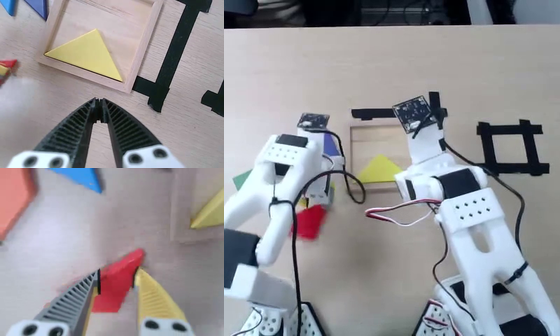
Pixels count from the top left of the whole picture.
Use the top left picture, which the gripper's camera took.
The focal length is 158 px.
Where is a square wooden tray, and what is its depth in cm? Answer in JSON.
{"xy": [141, 55], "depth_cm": 19.0}
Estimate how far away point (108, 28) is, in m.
0.193
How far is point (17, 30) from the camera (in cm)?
19.3
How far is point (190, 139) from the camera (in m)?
0.201
